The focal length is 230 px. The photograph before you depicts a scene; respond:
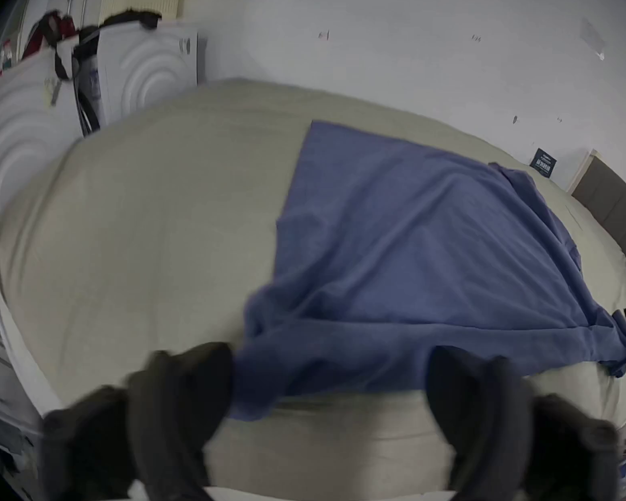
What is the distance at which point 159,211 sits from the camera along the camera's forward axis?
0.21 m

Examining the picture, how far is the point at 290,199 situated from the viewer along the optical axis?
242 millimetres

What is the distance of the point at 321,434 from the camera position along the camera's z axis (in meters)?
0.10

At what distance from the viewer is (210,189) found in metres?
0.24

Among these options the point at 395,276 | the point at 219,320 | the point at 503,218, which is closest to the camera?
the point at 219,320

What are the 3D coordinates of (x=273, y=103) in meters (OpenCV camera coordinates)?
(-0.112, -0.387, 0.518)

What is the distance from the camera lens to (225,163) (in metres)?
0.28

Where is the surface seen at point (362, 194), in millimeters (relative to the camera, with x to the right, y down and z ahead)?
(58, -66, 262)

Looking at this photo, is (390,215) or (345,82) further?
(345,82)

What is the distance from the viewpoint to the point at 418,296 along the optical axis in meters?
0.17

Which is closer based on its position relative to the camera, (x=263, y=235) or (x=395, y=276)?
(x=395, y=276)

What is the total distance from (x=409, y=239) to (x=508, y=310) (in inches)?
5.04

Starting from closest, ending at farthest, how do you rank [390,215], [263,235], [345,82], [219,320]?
[219,320]
[263,235]
[390,215]
[345,82]

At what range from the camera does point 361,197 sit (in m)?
0.26

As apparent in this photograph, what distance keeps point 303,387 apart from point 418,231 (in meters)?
0.19

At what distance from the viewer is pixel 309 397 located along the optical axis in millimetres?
119

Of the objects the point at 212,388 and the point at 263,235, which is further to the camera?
the point at 263,235

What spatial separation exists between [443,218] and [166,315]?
301 millimetres

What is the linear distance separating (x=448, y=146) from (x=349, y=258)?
1.746 ft

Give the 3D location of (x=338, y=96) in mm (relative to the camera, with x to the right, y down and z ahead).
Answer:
(83, -572, 718)

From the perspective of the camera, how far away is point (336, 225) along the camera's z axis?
0.21 meters

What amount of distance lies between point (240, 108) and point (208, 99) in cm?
16.4

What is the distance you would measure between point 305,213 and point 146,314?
17.2 cm
